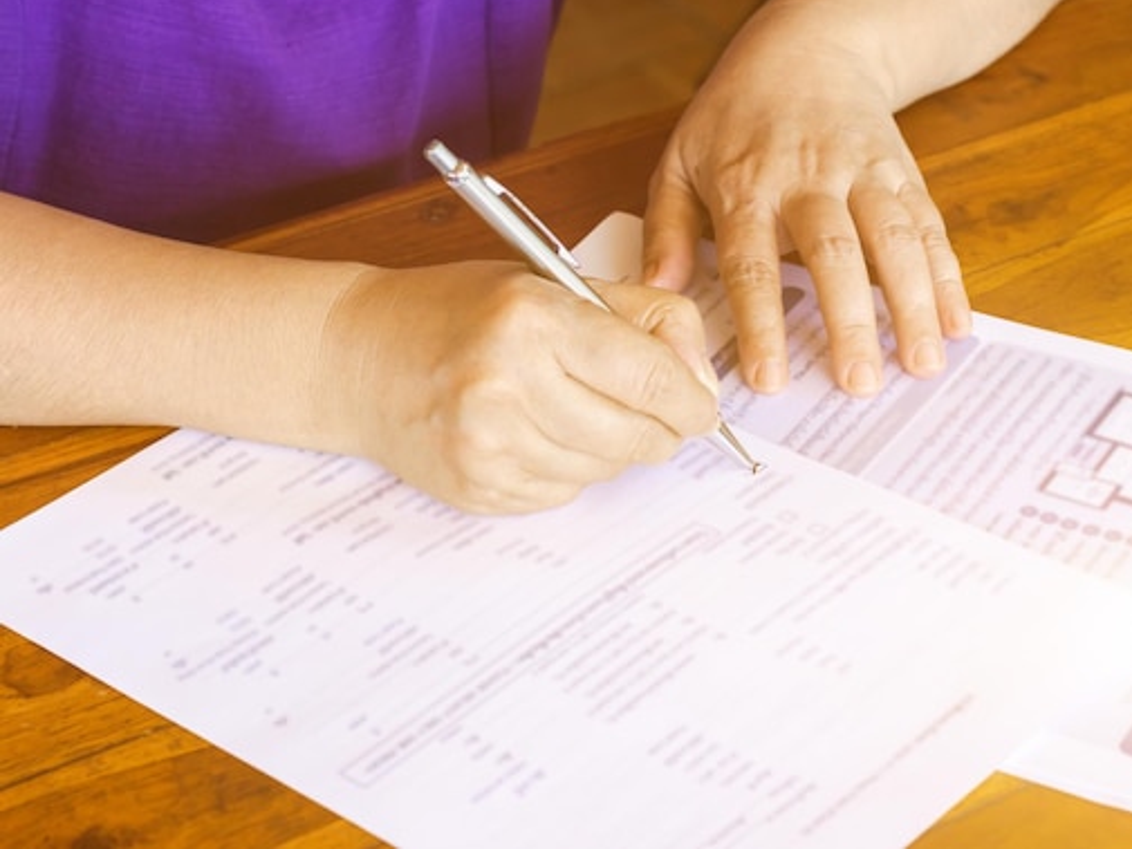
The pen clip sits 86 centimeters from the camera.
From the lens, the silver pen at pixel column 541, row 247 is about 81 centimeters away.
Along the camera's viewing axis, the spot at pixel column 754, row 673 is 73 centimeters out.
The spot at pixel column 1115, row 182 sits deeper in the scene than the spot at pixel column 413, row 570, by 15 centimeters.
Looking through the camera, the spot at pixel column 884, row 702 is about 72 centimeters away.
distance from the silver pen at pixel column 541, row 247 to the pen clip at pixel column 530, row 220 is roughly 5 centimeters
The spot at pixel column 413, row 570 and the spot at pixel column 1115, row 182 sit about 28 centimeters from each other.
